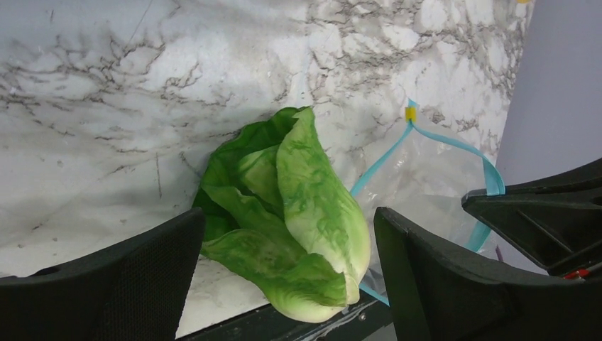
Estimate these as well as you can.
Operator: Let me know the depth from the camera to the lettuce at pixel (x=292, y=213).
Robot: 17.4 cm.
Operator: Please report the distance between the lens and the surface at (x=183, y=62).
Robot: 20.5 cm.
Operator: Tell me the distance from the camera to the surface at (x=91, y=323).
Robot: 6.8 cm.
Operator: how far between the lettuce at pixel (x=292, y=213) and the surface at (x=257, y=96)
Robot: 11.7 cm.
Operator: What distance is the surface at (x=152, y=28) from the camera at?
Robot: 18.9 cm.
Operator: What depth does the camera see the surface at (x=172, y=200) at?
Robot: 22.1 cm.
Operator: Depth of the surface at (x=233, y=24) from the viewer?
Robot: 22.1 cm.
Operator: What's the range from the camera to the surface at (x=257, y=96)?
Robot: 24.7 cm.
